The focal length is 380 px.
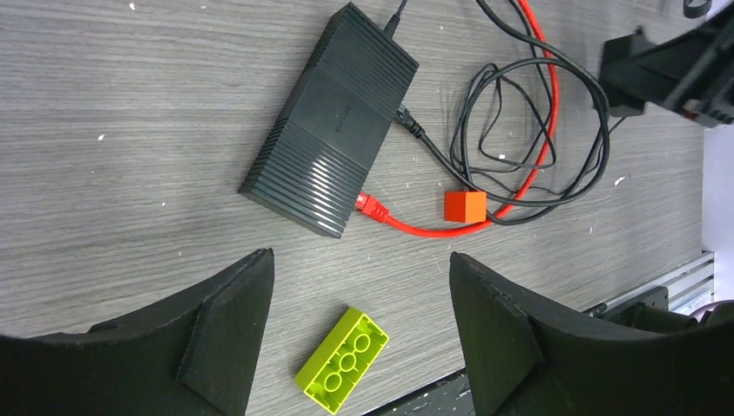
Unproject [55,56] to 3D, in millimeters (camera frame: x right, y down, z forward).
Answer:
(-154, -76, 183)

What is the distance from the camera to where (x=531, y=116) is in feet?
1.242

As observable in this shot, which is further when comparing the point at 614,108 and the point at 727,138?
the point at 727,138

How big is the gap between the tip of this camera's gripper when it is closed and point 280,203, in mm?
89

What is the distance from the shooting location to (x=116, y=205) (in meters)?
0.199

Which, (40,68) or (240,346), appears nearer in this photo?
(240,346)

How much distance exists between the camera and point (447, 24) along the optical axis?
1.032ft

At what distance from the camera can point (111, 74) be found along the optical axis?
19.5 centimetres

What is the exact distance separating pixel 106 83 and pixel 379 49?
6.32 inches

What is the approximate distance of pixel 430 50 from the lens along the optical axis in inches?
12.06

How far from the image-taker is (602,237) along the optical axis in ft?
1.524

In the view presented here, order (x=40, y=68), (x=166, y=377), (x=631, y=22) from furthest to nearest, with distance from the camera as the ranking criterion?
(x=631, y=22), (x=40, y=68), (x=166, y=377)

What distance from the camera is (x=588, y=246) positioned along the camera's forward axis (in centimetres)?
44.8

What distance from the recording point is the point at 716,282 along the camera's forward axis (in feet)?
2.192

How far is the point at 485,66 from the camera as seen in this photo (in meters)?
0.339

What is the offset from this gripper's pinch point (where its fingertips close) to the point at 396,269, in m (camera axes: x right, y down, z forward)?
(0.027, 0.029, 0.150)

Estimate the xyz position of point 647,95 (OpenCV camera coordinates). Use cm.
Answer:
(25.7, -10.5, 33.9)

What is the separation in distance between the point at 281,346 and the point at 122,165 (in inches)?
5.78

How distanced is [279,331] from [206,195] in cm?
10.1

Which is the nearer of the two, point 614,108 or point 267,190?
point 267,190

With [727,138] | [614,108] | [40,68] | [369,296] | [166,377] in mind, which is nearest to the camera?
[166,377]

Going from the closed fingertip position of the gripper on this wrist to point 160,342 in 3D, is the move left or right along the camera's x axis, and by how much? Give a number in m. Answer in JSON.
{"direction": "left", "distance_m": 0.035}

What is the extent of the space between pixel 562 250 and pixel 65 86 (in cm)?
45.2

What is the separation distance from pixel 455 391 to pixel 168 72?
1.104 ft

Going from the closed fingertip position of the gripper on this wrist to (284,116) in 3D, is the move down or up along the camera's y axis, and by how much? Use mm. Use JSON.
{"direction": "up", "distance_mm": 76}

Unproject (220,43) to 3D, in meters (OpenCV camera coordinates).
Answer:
(-0.088, -0.100, 0.222)
